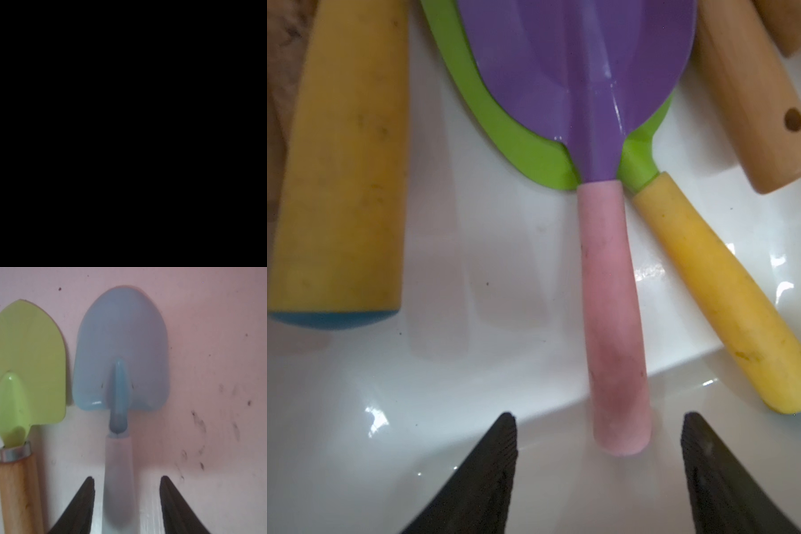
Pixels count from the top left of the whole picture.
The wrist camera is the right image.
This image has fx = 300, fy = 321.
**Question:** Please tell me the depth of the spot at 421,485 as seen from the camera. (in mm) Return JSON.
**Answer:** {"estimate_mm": 143}

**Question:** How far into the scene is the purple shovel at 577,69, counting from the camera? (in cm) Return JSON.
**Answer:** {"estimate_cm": 9.6}

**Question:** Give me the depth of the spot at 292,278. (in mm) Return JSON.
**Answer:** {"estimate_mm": 78}

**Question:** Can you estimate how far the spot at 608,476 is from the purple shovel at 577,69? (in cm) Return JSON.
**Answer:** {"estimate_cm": 14.5}

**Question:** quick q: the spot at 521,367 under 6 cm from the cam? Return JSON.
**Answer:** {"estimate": false}

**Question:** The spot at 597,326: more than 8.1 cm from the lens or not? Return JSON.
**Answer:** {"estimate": true}

